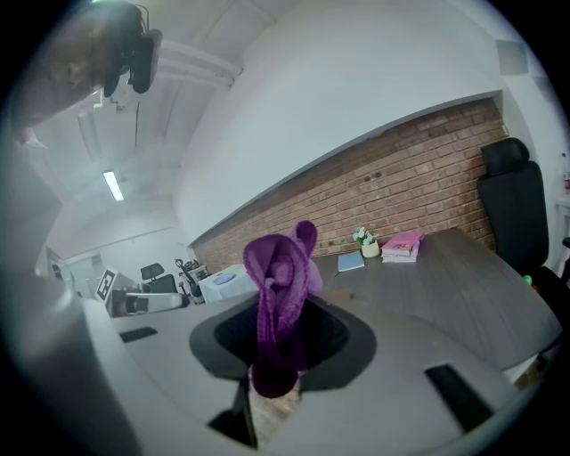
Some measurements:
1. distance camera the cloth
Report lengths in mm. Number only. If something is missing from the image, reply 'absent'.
87
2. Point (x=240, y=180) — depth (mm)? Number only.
1266
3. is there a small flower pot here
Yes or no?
yes
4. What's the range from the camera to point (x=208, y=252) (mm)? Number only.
2691
